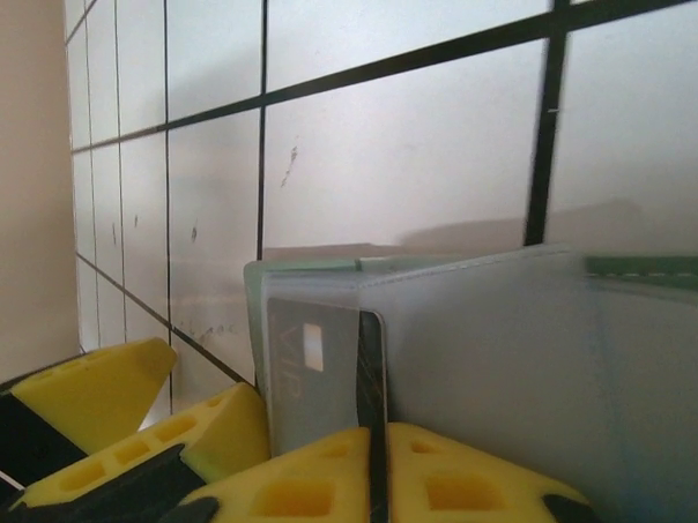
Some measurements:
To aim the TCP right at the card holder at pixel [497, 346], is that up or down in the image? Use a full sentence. Aiming the end effector at the card holder at pixel [497, 346] requires, in the camera image, a move up.
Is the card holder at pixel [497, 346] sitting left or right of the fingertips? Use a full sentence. To grasp the card holder at pixel [497, 346], the jaws have to slide right.
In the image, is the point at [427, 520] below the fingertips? Yes.
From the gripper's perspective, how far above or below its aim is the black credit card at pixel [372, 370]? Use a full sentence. Viewed through the wrist-mounted camera, the black credit card at pixel [372, 370] is displaced vertically from the gripper's boresight by 0.3 in up.
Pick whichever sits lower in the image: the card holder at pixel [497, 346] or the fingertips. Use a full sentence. In the image, the fingertips appear lower than the card holder at pixel [497, 346].
